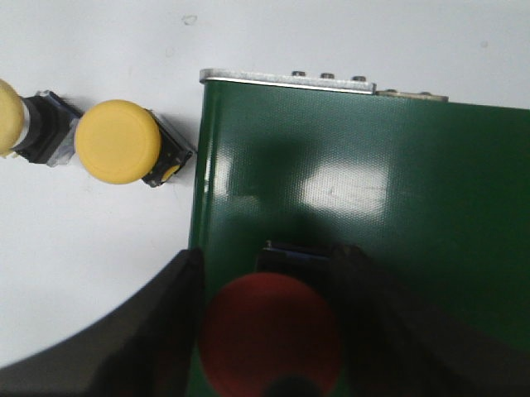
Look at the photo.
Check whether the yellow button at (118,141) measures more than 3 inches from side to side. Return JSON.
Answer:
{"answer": false}
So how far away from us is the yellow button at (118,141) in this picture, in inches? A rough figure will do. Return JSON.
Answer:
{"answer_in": 7}
